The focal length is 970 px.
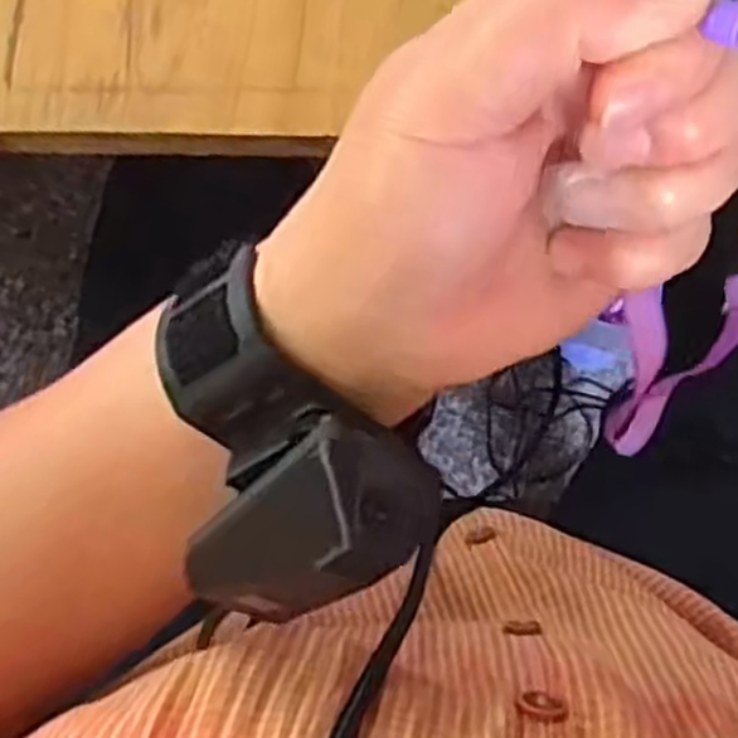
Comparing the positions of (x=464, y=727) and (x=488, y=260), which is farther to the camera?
(x=464, y=727)

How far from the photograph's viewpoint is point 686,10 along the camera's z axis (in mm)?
176

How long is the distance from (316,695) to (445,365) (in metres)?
0.091

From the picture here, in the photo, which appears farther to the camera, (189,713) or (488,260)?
(189,713)

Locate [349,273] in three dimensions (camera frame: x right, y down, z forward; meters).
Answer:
(-0.004, -0.021, 0.210)

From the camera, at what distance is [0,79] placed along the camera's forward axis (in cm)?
33.8

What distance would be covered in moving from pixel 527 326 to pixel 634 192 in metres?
0.045

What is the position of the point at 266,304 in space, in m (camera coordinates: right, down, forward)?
(-0.023, -0.015, 0.227)

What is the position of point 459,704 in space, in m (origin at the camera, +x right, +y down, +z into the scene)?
(0.024, 0.087, 0.259)

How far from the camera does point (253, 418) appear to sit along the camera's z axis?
242 mm

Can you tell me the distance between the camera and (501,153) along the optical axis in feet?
0.626

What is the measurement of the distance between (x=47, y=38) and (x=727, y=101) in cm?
24.1

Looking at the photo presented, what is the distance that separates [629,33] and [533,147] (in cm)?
3.2

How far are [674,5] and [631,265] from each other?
6.3 cm

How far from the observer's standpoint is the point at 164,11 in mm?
335

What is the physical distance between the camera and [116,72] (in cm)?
33.2

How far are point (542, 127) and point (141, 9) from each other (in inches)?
7.51

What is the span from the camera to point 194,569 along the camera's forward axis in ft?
0.834

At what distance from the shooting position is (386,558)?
0.218 m

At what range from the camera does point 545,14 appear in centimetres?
17.7
